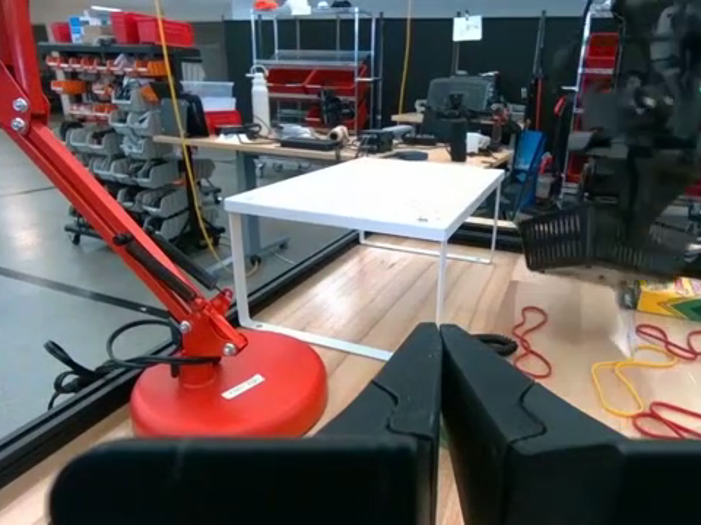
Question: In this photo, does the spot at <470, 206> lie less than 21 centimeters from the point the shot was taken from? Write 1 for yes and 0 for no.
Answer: 0

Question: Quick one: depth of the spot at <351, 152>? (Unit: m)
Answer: 2.101 meters.

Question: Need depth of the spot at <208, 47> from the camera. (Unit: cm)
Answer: 490.0 centimeters.

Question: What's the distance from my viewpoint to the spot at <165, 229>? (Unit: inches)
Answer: 111.1 inches.

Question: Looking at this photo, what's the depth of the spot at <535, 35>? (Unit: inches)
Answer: 146.3 inches.

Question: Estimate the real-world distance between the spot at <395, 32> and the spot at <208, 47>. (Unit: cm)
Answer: 193.7 centimeters.

